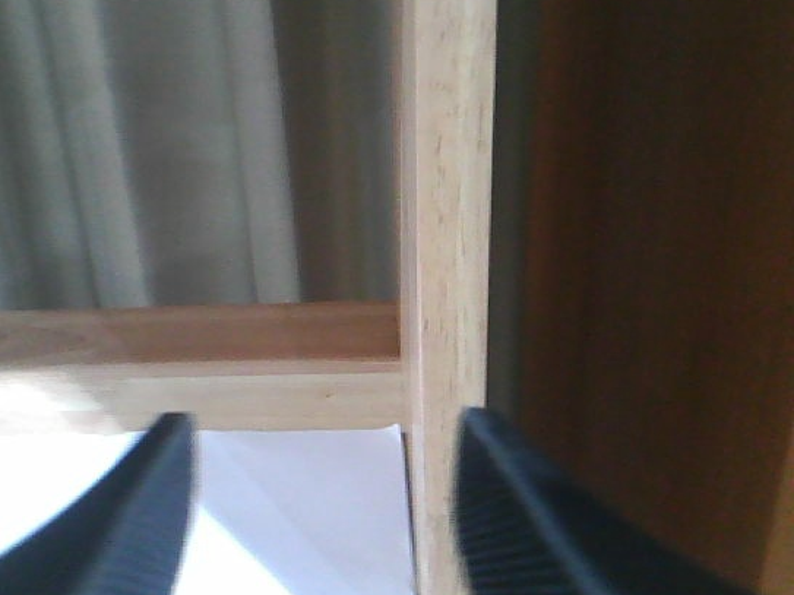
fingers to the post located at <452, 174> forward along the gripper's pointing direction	2.5 inches.
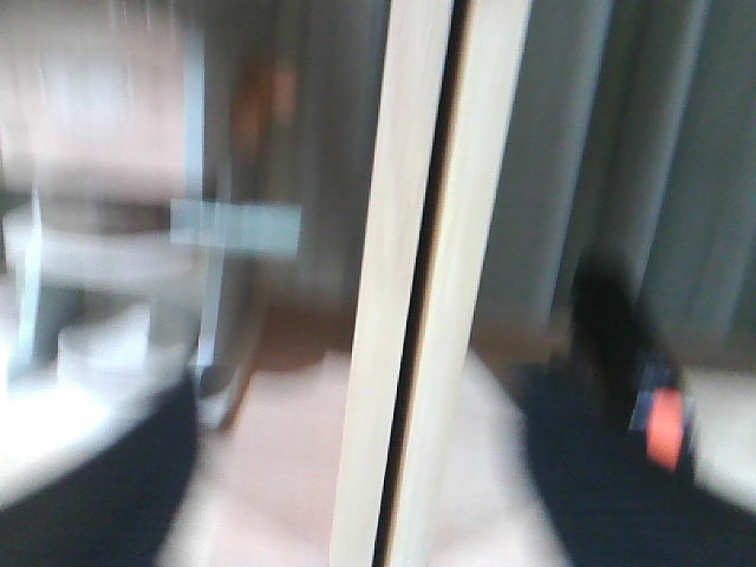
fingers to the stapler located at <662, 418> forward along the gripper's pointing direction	5.9 inches.
